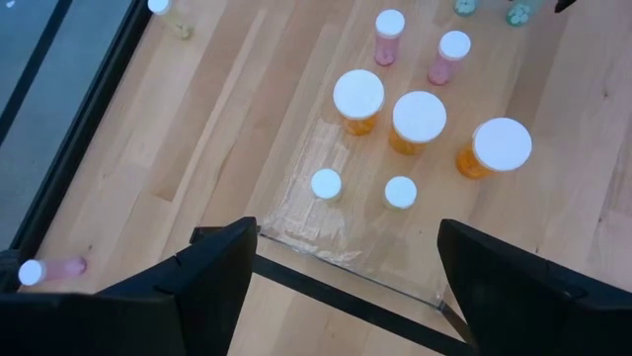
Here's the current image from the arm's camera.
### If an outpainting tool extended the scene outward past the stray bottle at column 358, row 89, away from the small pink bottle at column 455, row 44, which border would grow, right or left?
left

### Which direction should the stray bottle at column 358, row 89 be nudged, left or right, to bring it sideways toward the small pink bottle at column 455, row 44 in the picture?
right

